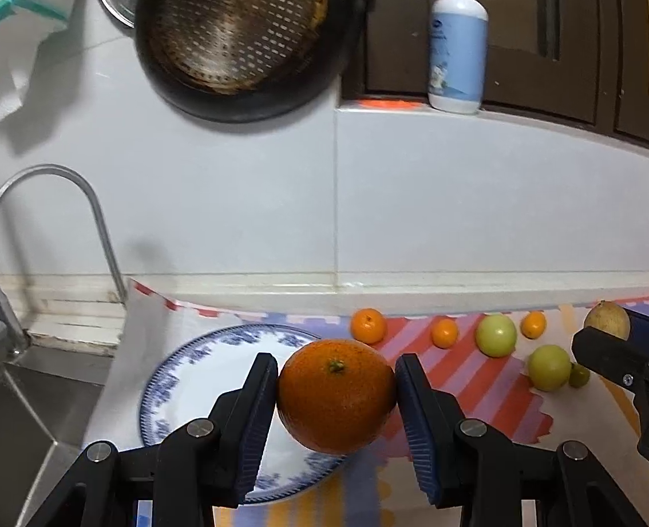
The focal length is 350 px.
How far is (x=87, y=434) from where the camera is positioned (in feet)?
0.87

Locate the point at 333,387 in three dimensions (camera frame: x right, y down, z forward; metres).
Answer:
(0.003, 0.036, 0.097)

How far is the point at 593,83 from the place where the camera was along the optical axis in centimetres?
33.8

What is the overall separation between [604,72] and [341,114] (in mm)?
400

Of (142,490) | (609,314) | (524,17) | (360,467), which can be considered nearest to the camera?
(142,490)

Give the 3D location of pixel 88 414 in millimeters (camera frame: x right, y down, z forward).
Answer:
(-273, 170, 311)

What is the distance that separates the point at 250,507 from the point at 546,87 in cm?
56.4

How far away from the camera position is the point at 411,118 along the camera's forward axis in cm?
32.7

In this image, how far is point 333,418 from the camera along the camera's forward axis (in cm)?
9.3

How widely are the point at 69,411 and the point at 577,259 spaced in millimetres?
686

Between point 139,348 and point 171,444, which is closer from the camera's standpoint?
point 171,444

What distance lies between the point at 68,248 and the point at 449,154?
50.9cm

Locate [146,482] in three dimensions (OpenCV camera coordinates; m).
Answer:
(-0.041, 0.049, 0.061)

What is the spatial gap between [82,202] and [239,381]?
0.30 metres

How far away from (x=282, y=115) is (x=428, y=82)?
7.14 inches

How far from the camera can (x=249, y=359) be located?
0.37 metres

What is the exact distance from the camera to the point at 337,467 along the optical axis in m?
0.24

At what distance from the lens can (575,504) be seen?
0.141 feet

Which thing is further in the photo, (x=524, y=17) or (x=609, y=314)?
(x=524, y=17)

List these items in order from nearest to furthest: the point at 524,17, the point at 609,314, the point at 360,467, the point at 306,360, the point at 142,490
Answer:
1. the point at 142,490
2. the point at 306,360
3. the point at 609,314
4. the point at 360,467
5. the point at 524,17

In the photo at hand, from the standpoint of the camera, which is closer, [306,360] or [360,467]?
[306,360]

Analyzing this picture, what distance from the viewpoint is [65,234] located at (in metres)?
0.40

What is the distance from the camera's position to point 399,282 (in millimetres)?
419
